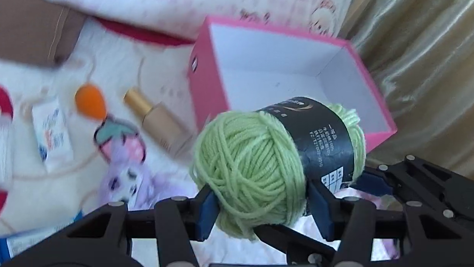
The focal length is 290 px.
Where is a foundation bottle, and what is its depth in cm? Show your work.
Position in the image: (161, 124)
Endpoints: (145, 132), (168, 109)
Span in the image = sqrt((168 - 145)^2 + (132 - 109)^2) = 33 px
Actual span ≈ 4.3 cm
Distance = focal length * actual span / span in the image = 290 * 4.3 / 33 = 37.8 cm
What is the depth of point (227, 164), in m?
0.14
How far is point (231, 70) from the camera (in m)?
0.49
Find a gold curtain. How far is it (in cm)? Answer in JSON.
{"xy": [472, 35], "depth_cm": 55.9}
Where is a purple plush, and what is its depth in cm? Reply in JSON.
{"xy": [126, 178], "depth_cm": 28.0}
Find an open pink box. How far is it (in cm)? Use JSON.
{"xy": [299, 81], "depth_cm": 55.8}
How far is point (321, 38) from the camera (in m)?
0.49
